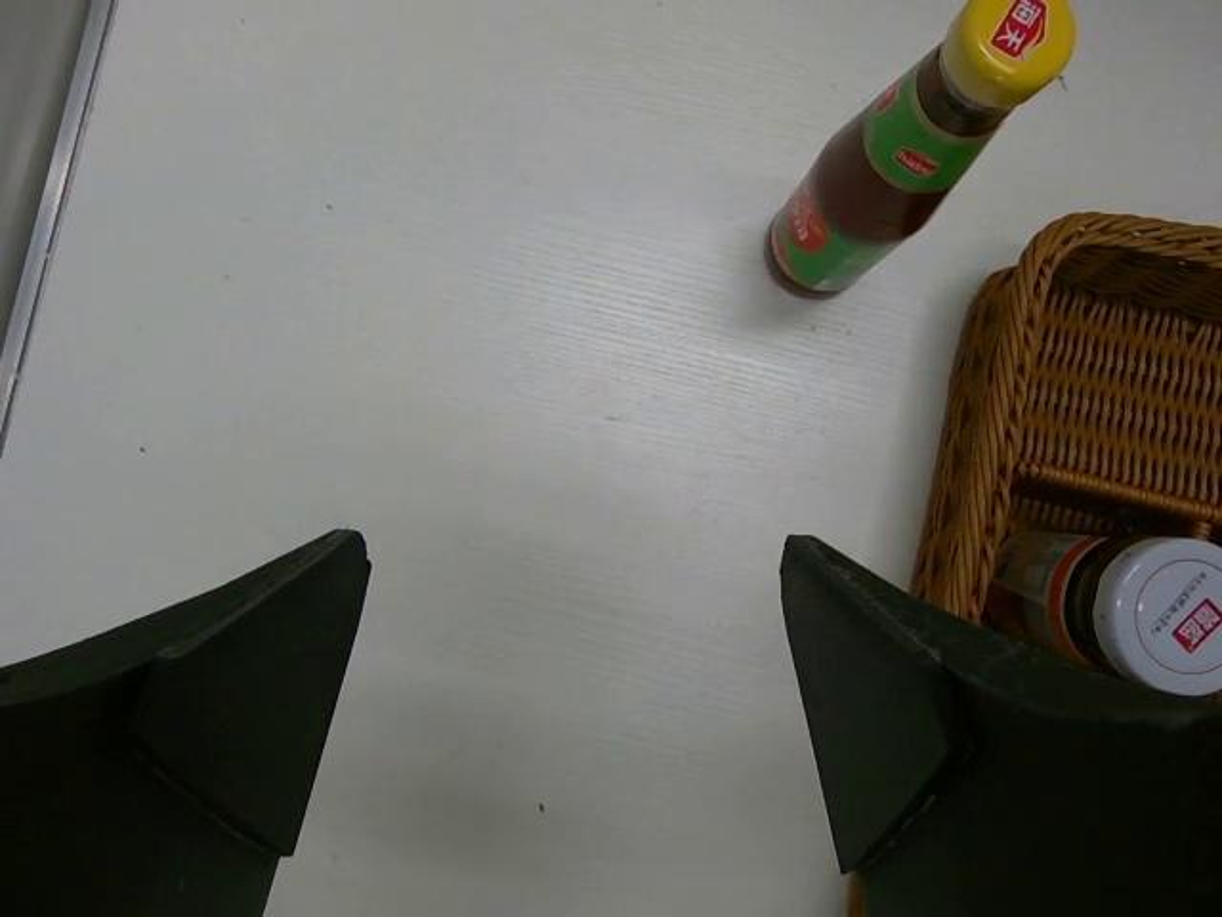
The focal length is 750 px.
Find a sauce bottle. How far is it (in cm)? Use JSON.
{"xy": [884, 172], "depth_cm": 26.7}
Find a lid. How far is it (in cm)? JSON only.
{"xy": [1007, 48], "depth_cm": 20.6}
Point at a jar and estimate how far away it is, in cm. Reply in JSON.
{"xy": [1127, 606], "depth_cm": 28.6}
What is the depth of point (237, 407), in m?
0.386
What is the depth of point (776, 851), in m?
0.380
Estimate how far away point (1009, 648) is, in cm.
8.7
